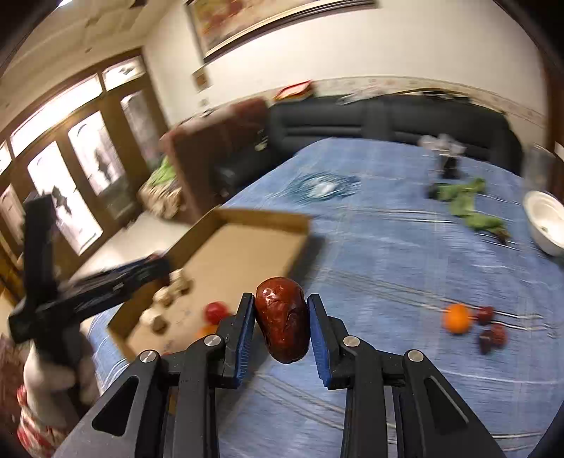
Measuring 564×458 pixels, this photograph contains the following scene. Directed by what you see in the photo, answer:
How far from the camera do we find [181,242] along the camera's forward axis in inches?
13.72

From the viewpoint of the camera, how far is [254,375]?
191mm

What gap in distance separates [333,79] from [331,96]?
16.3cm

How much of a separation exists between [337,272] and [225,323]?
205 mm

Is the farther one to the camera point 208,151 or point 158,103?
point 158,103

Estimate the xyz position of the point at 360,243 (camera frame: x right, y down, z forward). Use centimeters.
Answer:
(11.6, 0.1, 29.4)

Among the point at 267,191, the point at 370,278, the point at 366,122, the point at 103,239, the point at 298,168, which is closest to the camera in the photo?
the point at 370,278

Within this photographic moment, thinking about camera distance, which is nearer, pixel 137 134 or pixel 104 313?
pixel 104 313

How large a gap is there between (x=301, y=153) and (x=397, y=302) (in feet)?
1.70

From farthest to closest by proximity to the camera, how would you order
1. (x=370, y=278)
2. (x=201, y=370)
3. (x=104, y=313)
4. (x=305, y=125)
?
(x=305, y=125), (x=104, y=313), (x=370, y=278), (x=201, y=370)

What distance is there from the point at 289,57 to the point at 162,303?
185.9 centimetres

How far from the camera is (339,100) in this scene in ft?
3.74

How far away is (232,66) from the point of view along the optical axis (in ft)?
5.15

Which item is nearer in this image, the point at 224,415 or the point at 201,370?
the point at 201,370

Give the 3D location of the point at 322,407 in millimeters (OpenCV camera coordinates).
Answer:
(40, 149, 152)

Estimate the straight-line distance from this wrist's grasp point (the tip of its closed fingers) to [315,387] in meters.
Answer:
0.11

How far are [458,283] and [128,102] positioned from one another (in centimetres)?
373.6

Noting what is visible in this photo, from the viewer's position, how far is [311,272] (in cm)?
28.1

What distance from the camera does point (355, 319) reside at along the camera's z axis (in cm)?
21.4

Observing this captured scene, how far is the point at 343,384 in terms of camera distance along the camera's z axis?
6.4 centimetres

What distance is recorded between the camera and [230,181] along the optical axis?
1.39 meters

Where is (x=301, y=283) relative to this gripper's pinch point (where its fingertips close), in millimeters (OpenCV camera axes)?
(28, 14, 142)

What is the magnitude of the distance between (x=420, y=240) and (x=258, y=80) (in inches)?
78.90

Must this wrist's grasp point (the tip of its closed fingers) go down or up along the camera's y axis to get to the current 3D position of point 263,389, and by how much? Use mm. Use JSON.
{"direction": "down", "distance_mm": 107}

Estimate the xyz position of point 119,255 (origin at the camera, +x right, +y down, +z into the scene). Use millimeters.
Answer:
(-1870, 147, 2044)

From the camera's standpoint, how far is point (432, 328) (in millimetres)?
175

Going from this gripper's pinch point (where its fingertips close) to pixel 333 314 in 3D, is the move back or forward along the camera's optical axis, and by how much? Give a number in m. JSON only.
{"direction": "forward", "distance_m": 0.097}
